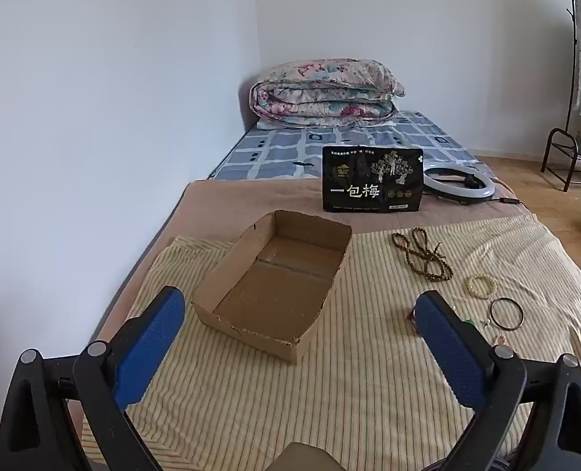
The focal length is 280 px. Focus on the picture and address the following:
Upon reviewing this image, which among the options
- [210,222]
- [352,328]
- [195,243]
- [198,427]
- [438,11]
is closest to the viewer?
[198,427]

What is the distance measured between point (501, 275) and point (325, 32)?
161.1 cm

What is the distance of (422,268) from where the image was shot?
1.533 ft

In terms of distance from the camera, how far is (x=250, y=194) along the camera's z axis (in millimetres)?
730

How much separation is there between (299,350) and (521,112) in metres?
2.294

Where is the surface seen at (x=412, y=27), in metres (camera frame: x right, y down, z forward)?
(0.755, -1.268, 1.259)

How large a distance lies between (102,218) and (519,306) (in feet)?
2.497

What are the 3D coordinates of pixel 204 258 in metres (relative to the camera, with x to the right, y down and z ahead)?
(-0.167, 0.047, 0.527)

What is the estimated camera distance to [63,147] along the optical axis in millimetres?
323

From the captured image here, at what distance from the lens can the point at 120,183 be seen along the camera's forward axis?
1.587ft

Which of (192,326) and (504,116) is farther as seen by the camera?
(504,116)

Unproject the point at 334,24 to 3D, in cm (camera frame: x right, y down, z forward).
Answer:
(25.7, -125.5, 131.5)

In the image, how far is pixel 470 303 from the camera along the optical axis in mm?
386

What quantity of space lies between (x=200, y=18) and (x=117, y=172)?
641 millimetres

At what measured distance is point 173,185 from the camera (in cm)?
69.3

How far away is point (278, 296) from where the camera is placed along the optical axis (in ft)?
1.458

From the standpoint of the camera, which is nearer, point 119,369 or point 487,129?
point 119,369

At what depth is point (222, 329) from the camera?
14.59 inches

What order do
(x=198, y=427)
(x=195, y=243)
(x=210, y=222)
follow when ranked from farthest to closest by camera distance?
(x=210, y=222), (x=195, y=243), (x=198, y=427)

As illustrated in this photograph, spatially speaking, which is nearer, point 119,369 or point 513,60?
point 119,369

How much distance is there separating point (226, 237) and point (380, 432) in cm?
46.7

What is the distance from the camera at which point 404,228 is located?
0.570m

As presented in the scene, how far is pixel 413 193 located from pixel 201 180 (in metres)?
0.639
